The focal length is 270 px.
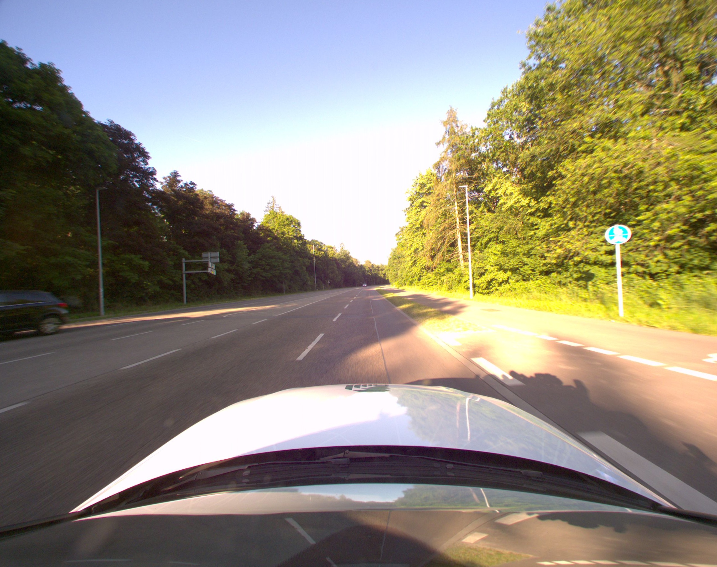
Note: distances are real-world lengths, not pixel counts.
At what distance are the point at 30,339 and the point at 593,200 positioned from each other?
2183 cm

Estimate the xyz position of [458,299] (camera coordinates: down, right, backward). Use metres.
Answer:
(1.38, 7.45, -21.11)

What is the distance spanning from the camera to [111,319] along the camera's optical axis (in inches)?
569

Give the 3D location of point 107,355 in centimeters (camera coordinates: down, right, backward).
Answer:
(168, -592, -619)

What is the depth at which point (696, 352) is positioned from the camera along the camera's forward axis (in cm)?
488

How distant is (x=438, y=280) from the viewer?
35291 millimetres

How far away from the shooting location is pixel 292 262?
204 ft

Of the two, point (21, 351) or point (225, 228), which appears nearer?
point (21, 351)

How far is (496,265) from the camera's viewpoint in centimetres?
1797

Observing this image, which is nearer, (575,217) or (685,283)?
(685,283)

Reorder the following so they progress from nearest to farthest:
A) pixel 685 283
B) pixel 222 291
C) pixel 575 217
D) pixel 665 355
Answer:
pixel 665 355 → pixel 685 283 → pixel 575 217 → pixel 222 291

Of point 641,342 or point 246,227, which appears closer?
point 641,342

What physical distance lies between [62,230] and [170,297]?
12.5 m

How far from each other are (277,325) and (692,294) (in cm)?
1398

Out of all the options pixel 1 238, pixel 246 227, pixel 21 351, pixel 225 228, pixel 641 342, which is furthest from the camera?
pixel 246 227

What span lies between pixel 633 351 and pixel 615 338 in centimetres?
130

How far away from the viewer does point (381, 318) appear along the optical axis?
39.1ft

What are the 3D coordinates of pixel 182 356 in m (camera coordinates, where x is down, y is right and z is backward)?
(1.63, -3.99, -5.93)

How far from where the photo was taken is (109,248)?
65.1ft

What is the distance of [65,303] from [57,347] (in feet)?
13.9

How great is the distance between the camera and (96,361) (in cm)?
566

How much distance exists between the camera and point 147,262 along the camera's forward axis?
22.0m

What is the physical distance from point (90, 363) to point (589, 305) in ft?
49.8
